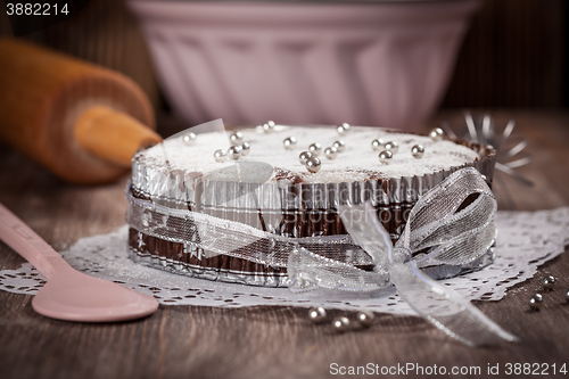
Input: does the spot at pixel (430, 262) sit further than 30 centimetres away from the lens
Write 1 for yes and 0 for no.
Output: 1
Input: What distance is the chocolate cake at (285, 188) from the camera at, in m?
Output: ~0.457 metres
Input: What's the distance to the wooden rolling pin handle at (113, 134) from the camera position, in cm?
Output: ~65.8 centimetres
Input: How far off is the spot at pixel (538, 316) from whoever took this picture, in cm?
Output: ~44.3 centimetres
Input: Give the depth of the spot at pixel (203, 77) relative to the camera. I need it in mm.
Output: ~761 millimetres
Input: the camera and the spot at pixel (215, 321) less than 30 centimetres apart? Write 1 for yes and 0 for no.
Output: 0
